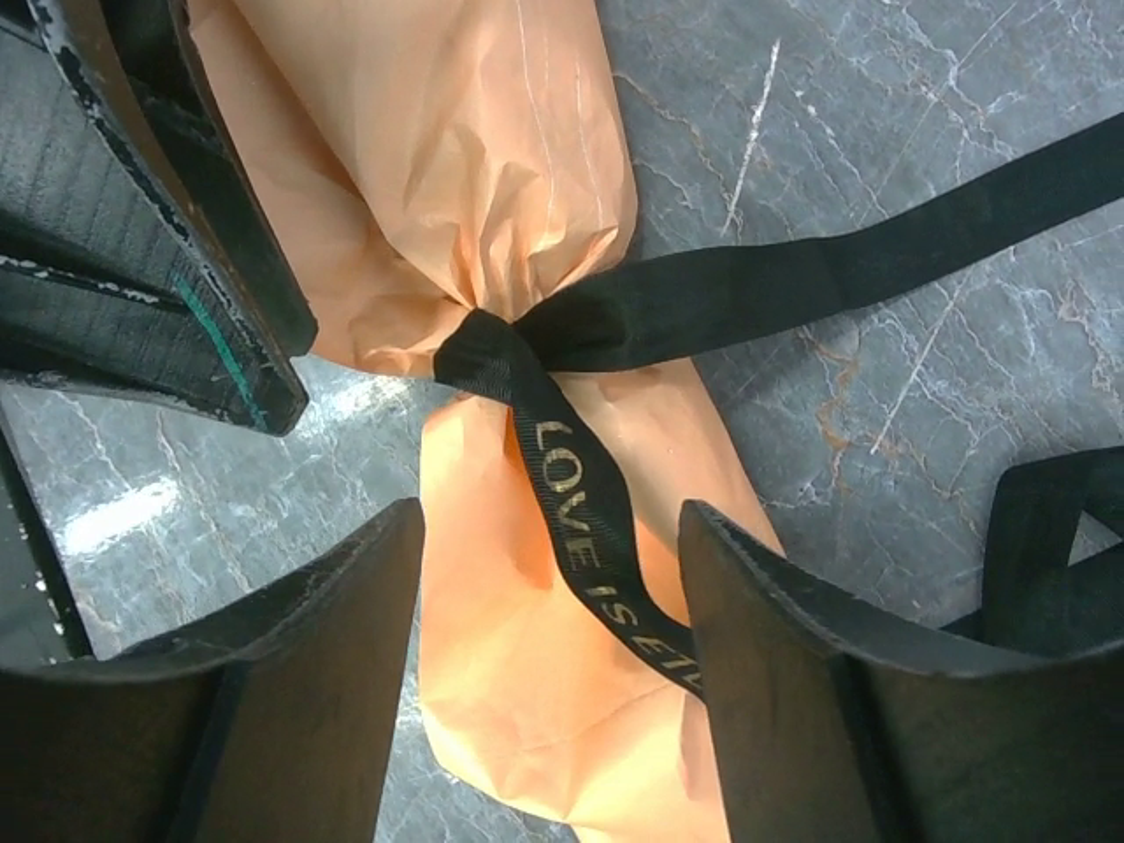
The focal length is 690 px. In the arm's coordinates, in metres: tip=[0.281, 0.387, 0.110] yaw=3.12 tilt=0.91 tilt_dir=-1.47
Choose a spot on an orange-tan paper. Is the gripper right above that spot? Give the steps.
Orange-tan paper: at (431, 144)
Where the gripper would land: (549, 519)
Offset right in the image ≈ -0.038 m
Offset up in the image ≈ 0.099 m
Image right, in the arm's axes = (cos(yaw), sin(yaw)) = (cos(3.12), sin(3.12)) = (-1.000, 0.022)
Image up, in the arm's axes = (-sin(yaw), cos(yaw)) = (-0.022, -1.000)
Move = offset right × image right + offset up × image up = -0.038 × (-1.000, 0.022) + 0.099 × (-0.022, -1.000) = (0.036, -0.100) m
Goal = tip + move = (0.281, 0.387) + (0.036, -0.100) = (0.317, 0.287) m
Length of the move = √(0.036² + (-0.100)²) = 0.106 m
Lined up (within 0.02 m)? 0.106 ≥ 0.02, so no
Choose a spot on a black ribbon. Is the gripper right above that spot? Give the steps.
Black ribbon: at (692, 302)
Where the gripper would land: (549, 519)
Offset right in the image ≈ 0.032 m
Offset up in the image ≈ 0.051 m
Image right, in the arm's axes = (cos(yaw), sin(yaw)) = (cos(3.12), sin(3.12)) = (-1.000, 0.022)
Image up, in the arm's axes = (-sin(yaw), cos(yaw)) = (-0.022, -1.000)
Move = offset right × image right + offset up × image up = 0.032 × (-1.000, 0.022) + 0.051 × (-0.022, -1.000) = (-0.033, -0.050) m
Goal = tip + move = (0.281, 0.387) + (-0.033, -0.050) = (0.248, 0.337) m
Length of the move = √((-0.033)² + (-0.050)²) = 0.060 m
Lined up (within 0.02 m)? 0.060 ≥ 0.02, so no
